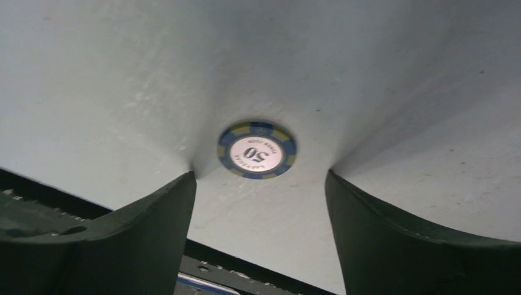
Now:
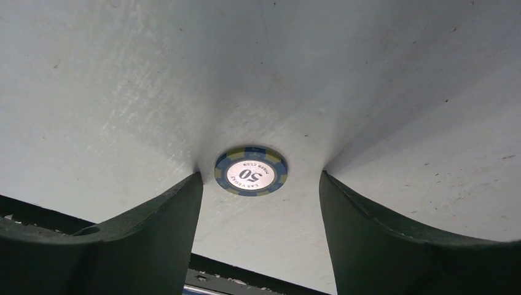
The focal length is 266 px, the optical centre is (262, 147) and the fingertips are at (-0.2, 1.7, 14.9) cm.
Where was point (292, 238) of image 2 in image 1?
[299, 230]
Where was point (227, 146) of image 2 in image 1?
[232, 120]
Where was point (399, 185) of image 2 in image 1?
[419, 174]
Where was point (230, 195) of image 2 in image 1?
[234, 177]
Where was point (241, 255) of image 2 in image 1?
[245, 246]
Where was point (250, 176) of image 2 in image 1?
[255, 155]
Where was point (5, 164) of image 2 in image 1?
[2, 132]
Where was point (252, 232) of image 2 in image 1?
[256, 221]
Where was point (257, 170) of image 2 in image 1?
[263, 149]
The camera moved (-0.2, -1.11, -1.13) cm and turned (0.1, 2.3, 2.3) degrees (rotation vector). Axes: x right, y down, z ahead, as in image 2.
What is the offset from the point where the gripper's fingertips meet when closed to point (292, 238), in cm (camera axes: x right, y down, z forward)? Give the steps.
Same point in image 1: (299, 230)
Lens distortion: small
Corrected for the turn = (299, 230) rotated by (-0.1, -2.3, -2.3) degrees = (291, 229)
Shift in y = 229 - 238 = -9 px, too small to triangulate
Depth ~ 20.9 cm
Right of the camera = (x - centre x) * depth / focal length = (292 - 262) * 20.9 / 266 = 2.4 cm
Down from the camera = (y - centre y) * depth / focal length = (238 - 147) * 20.9 / 266 = 7.1 cm
From the fingertips = (right, down, depth) - fingertips = (2.4, 7.1, 20.9) - (-0.2, 1.7, 14.9) = (2.6, 5.4, 6.0) cm
Is that point where the fingertips would close? no
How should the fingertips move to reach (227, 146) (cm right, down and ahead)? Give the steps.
Same point in image 1: (232, 120)
Lens distortion: small
Corrected for the turn = (232, 120) rotated by (-0.1, -2.3, -2.3) degrees = (220, 122)
Shift in y = 122 - 146 = -24 px
Pixels from centre = 122 - 147 = -25 px
Depth = (focal length * move down - pixels from centre * move ahead) / shift = (266 * (-1.11) - (-25) * (-1.13)) / (-24) = (-295.26 - 28.25) / (-24) = -323.51 / (-24) = 13.5 cm
Right of the camera = (x - centre x) * depth / focal length = (227 - 262) * 13.5 / 266 = -1.8 cm
Down from the camera = (y - centre y) * depth / focal length = (146 - 147) * 13.5 / 266 = -0.1 cm
From the fingertips = (right, down, depth) - fingertips = (-1.8, -0.1, 13.5) - (-0.2, 1.7, 14.9) = (-1.6, -1.8, -1.4) cm
Is that point where the fingertips would close? no
